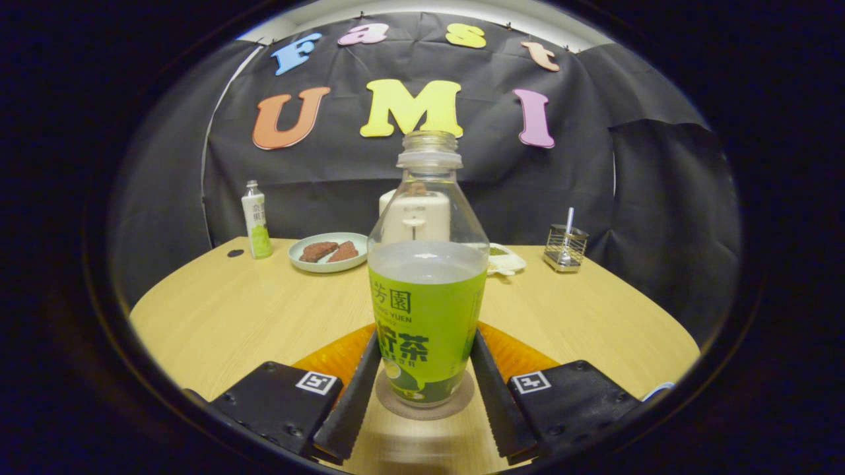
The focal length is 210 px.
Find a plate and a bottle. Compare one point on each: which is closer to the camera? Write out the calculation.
Plate: pixel (321, 266), depth: about 35.6 cm
Bottle: pixel (426, 243), depth: about 9.2 cm
Comparison: 9.2 < 35.6
Answer: bottle
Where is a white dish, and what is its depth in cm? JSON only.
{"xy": [509, 262], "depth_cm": 41.3}
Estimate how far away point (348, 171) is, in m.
0.598
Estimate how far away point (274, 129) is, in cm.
50.0
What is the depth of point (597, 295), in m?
0.293
